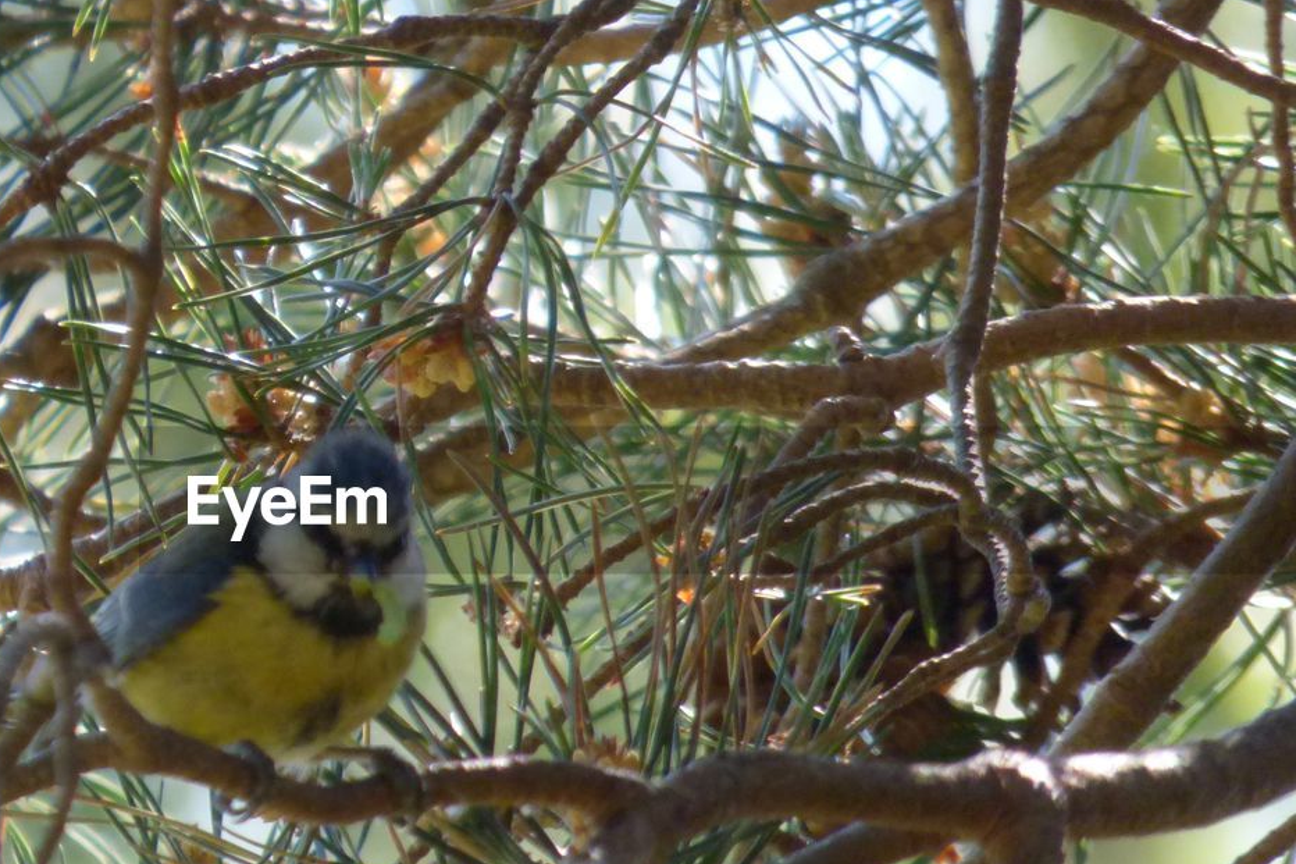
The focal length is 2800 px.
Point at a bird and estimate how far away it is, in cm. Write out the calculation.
Pixel: (278, 608)
Endpoints: (146, 720), (410, 494)
Apparent span = √((410 - 146)² + (720 - 494)²) = 348 px
Actual span ≈ 6.0 cm
Depth = focal length × actual span / apparent span = 2800 × 6.0 / 348 = 48.3 cm
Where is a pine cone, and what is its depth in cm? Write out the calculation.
Pixel: (972, 608)
Endpoints: (880, 594), (1161, 605)
Apparent span = √((1161 - 880)² + (605 - 594)²) = 281 px
Actual span ≈ 5.3 cm
Depth = focal length × actual span / apparent span = 2800 × 5.3 / 281 = 52.8 cm
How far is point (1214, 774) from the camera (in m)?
0.40
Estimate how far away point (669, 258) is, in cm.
62.4
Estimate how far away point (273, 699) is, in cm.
47.7
